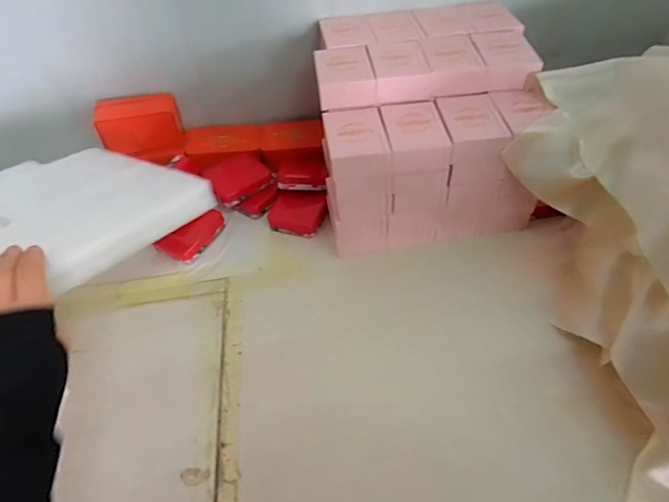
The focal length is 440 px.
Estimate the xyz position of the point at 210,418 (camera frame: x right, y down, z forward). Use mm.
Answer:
(-128, 172, 474)

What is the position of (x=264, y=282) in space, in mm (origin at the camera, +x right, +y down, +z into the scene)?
(-89, 39, 572)

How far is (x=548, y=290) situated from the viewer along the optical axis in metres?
0.53

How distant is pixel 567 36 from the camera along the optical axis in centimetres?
73.6

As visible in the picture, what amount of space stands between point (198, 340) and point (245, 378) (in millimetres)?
80

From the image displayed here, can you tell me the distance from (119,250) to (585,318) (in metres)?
0.49

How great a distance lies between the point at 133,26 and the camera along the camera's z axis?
655 mm

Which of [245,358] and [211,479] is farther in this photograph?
[245,358]

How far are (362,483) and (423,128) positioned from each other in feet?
1.21

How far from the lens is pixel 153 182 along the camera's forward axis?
0.49 m

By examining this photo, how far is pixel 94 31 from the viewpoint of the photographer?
2.139 ft

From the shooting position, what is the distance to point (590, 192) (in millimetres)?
458

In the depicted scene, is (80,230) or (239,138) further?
(239,138)

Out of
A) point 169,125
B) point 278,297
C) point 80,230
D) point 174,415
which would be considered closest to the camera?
point 80,230

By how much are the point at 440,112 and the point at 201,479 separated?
0.46 meters

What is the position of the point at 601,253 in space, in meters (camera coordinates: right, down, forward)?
(0.290, 0.002, 0.472)

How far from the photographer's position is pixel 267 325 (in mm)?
529

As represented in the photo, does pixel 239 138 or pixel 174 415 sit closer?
pixel 174 415

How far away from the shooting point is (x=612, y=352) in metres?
0.44

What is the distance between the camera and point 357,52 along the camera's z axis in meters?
0.55

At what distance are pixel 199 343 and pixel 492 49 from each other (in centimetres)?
49.9

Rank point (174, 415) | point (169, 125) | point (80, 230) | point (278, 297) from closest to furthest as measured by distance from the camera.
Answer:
point (80, 230)
point (174, 415)
point (278, 297)
point (169, 125)

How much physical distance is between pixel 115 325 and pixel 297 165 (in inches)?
12.37
